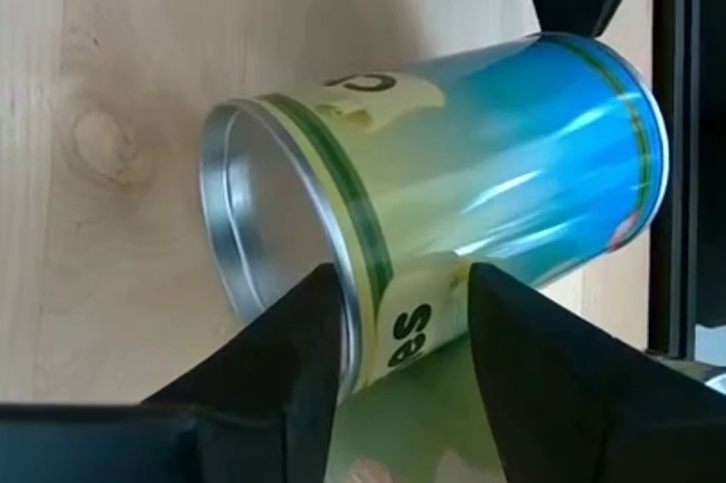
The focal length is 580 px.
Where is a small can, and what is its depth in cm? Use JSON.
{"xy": [477, 157], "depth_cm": 11.4}
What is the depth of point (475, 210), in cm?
11.2
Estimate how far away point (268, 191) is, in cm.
13.5
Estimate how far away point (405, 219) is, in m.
0.104
